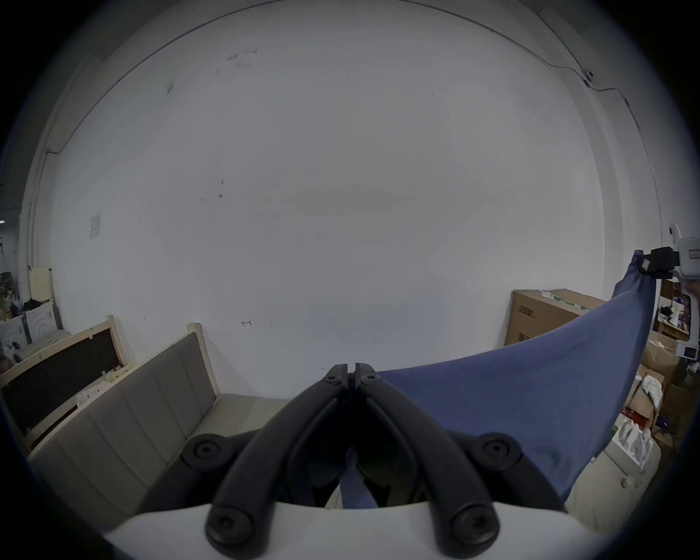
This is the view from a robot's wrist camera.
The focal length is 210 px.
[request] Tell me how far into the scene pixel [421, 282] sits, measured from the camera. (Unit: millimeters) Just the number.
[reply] 812
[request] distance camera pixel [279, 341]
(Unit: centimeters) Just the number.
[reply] 82.6
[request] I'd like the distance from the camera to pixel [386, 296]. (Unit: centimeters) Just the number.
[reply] 81.4
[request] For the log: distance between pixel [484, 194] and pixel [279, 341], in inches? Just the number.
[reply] 43.8
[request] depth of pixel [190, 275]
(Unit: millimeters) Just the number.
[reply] 764
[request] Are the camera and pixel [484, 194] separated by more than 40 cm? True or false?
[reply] true
